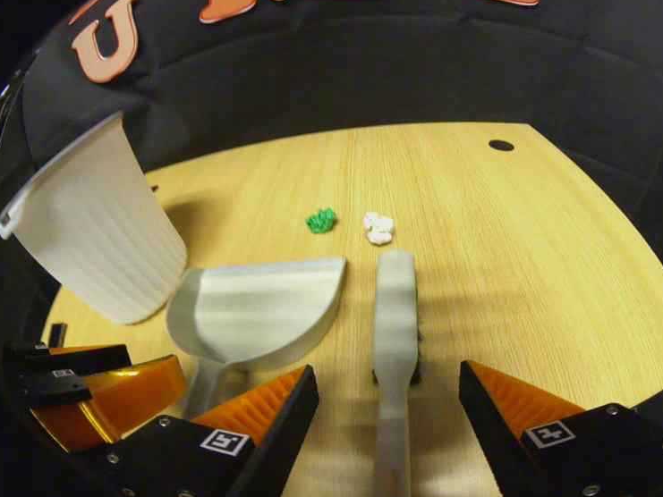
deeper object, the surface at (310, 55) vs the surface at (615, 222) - The surface at (310, 55)
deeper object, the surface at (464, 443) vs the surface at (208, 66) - The surface at (208, 66)
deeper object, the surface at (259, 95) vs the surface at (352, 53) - The surface at (259, 95)
